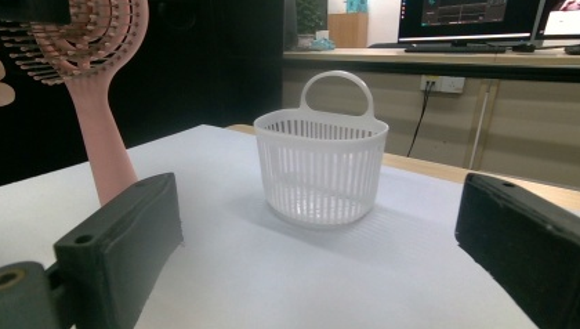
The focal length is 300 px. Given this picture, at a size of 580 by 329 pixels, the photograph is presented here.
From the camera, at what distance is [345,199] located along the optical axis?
28.7cm

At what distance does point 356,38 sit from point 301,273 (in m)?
3.344

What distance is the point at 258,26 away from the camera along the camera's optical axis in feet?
4.217

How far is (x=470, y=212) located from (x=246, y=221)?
25.2 centimetres

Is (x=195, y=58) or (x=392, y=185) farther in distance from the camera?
(x=195, y=58)

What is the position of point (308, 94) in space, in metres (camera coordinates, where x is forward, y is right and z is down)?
(1.712, 0.107, -0.398)

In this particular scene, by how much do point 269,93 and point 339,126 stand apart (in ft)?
3.635

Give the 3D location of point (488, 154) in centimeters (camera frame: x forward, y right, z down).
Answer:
(131.3, 87.3, -4.6)

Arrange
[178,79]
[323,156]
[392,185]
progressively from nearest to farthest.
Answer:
[323,156] → [392,185] → [178,79]

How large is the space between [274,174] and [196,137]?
324 mm

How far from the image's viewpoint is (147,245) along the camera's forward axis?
73 millimetres

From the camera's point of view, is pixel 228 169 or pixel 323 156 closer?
pixel 323 156

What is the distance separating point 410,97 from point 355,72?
29.5 centimetres

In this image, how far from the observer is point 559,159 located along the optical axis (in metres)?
1.175

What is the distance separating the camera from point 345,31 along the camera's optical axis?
3146mm

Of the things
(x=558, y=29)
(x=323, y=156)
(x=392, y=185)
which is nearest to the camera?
(x=323, y=156)

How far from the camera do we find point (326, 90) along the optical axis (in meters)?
1.633

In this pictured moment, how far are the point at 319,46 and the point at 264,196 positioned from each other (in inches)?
67.56

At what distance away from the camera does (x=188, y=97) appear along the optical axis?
114.5 centimetres

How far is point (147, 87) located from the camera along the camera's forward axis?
97.9 cm

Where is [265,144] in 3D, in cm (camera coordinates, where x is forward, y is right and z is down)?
(29.7, -2.4, -2.0)

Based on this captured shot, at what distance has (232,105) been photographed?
4.599ft
